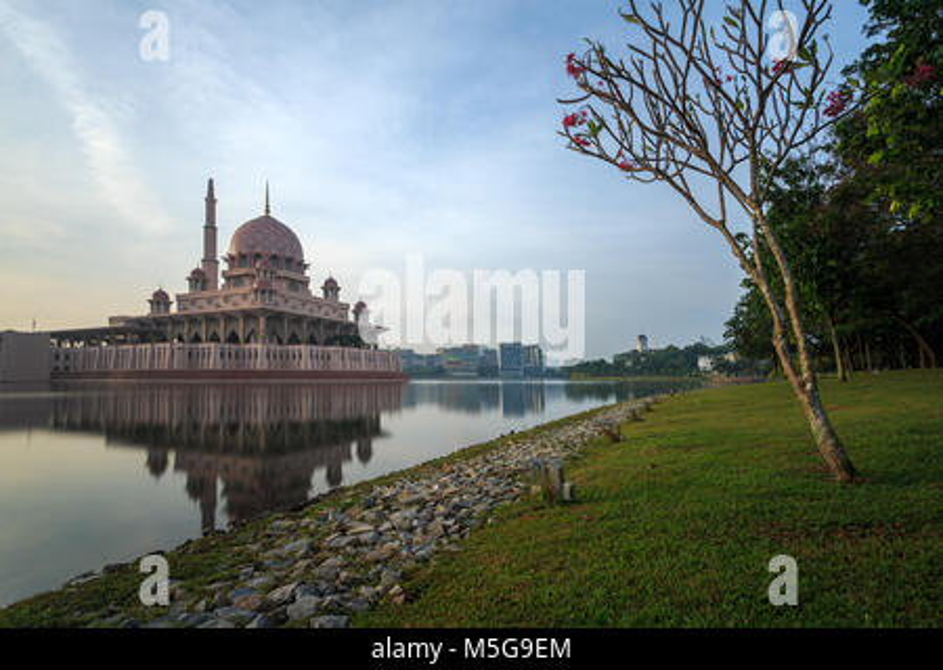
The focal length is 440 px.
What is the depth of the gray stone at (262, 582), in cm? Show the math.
Edge pixels: (246, 584), (275, 579)
Real size ≈ 35.2 cm
Size in the image = √((275 - 246)² + (584 - 579)²) = 29 px
Depth = focal length · real size / size in the image = 440 · 35.2 / 29 = 534.1 cm
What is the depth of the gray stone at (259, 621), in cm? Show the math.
Edge pixels: (246, 624), (274, 622)
Real size ≈ 26.8 cm
Size in the image = √((274 - 246)² + (624 - 622)²) = 28 px
Depth = focal length · real size / size in the image = 440 · 26.8 / 28 = 421.1 cm
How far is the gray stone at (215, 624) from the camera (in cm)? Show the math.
Edge pixels: (196, 626), (235, 626)
Real size ≈ 37.3 cm
Size in the image = 235 - 196 = 39 px
Depth = focal length · real size / size in the image = 440 · 37.3 / 39 = 420.8 cm
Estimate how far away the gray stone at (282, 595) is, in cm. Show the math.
Edge pixels: (267, 598), (297, 588)
Real size ≈ 34.0 cm
Size in the image = √((297 - 267)² + (598 - 588)²) = 32 px
Depth = focal length · real size / size in the image = 440 · 34.0 / 32 = 467.5 cm
